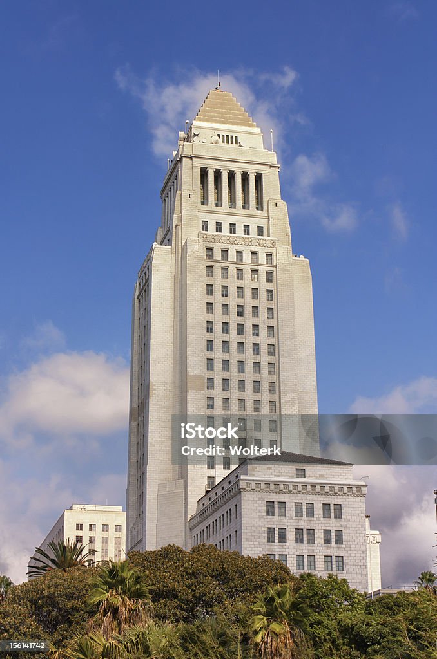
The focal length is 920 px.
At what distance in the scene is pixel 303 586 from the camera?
65125 millimetres

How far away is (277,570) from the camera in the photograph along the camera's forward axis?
71.8 m

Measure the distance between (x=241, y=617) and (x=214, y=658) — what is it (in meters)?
7.60

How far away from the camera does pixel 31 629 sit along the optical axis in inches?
2554

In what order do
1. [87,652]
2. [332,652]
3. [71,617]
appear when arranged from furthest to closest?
[71,617] → [332,652] → [87,652]

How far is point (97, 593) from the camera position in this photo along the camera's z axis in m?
47.4

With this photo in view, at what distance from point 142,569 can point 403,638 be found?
2292 cm

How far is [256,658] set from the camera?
44.5 metres

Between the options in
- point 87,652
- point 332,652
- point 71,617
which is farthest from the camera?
point 71,617

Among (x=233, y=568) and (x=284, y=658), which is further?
(x=233, y=568)

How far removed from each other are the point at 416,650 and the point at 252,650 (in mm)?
9111

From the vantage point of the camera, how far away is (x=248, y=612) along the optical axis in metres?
54.6

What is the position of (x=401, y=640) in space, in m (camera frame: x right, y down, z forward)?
(10.03, 17.01, 50.50)

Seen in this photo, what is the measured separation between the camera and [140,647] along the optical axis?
145 feet

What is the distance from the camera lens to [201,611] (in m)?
65.8

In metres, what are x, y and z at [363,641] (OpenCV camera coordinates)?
(8.90, 19.16, 56.53)

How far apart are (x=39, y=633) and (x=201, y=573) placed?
12.2m

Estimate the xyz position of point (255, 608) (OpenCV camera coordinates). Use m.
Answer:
(1.80, 13.59, 44.91)

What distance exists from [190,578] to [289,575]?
9.40 metres

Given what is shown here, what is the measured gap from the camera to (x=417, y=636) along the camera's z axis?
52812 mm

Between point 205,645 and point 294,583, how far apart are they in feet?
66.3

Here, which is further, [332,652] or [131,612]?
[332,652]

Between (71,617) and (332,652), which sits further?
(71,617)
